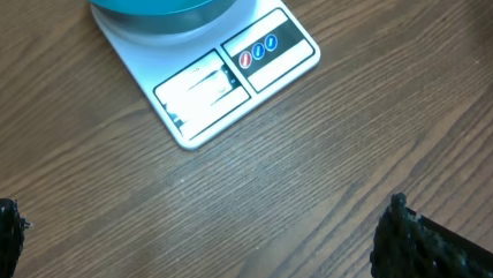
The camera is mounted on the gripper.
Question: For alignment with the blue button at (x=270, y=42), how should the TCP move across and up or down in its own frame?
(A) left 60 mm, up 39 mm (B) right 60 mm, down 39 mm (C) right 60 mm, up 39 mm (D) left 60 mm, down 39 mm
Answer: (B)

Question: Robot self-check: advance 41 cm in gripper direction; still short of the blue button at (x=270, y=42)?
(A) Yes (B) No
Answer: (B)

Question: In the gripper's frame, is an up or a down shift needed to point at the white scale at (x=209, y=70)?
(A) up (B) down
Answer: (B)

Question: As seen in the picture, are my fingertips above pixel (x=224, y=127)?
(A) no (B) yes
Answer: (A)

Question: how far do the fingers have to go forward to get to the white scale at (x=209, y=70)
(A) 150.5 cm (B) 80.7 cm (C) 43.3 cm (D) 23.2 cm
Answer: (D)

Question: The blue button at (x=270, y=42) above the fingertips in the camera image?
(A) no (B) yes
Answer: (B)

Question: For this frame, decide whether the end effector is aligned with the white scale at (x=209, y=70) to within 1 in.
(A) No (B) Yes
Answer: (A)

